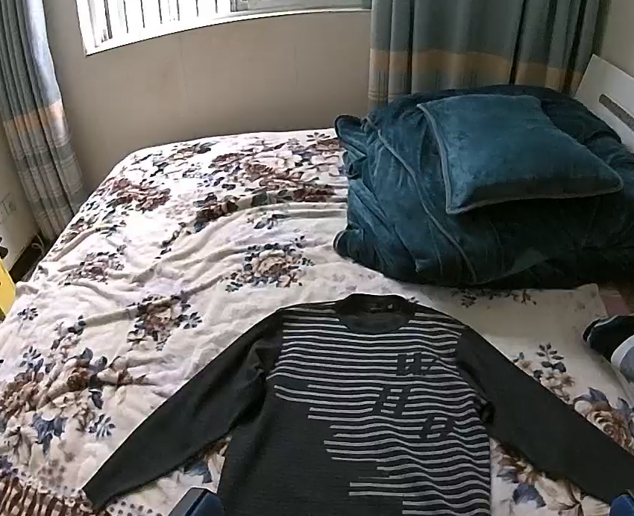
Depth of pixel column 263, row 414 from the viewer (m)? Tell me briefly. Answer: 0.82 metres or so.
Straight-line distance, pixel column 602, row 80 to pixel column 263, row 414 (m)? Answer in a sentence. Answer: My estimate is 1.68 metres.
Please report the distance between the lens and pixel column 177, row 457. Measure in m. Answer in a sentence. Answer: I'd estimate 0.76 metres.
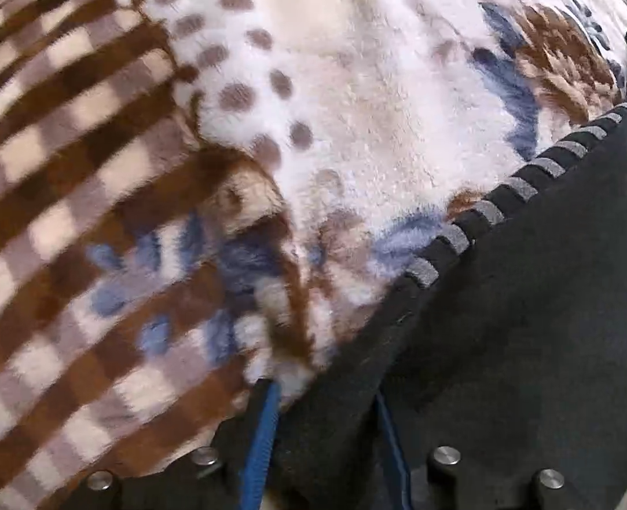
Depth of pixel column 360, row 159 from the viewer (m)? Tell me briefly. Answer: 0.12 metres or so.
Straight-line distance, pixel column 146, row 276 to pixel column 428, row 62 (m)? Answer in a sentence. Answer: My estimate is 0.14 metres.
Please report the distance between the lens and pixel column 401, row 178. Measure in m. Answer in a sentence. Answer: I'd estimate 0.12 metres.
